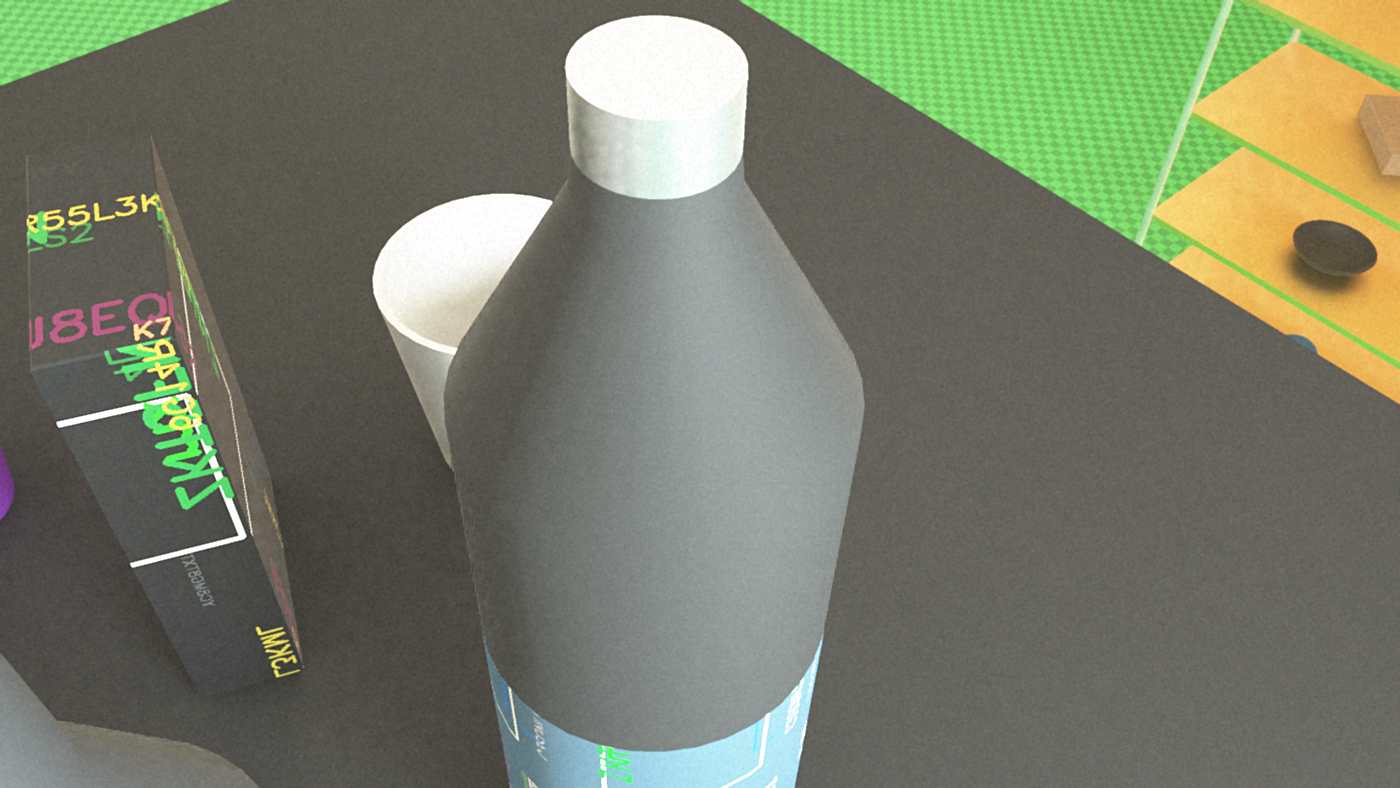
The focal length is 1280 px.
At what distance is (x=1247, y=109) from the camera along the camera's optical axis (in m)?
1.357

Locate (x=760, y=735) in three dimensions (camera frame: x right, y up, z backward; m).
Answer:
(0.015, -0.083, -0.311)

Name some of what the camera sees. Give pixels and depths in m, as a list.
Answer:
- box [156, 408]: 0.366 m

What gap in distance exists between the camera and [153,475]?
0.385 metres

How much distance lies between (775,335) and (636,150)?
0.157 ft

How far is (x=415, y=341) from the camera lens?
1.526ft

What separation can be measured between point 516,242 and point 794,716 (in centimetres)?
27.3

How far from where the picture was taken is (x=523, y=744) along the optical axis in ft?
1.067

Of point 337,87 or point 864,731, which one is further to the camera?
point 337,87

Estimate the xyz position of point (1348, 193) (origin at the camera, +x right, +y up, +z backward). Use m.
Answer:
(0.639, 0.198, -1.267)

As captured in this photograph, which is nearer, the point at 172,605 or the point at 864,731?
the point at 172,605

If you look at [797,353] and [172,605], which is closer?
[797,353]

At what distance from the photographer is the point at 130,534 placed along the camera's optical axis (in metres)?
0.399

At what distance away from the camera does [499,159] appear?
27.26 inches

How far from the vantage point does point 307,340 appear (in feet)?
1.961

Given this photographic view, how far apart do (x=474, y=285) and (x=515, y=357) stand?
0.312 m

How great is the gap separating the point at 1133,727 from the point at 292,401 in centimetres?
37.5

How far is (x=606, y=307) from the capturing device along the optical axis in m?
0.225
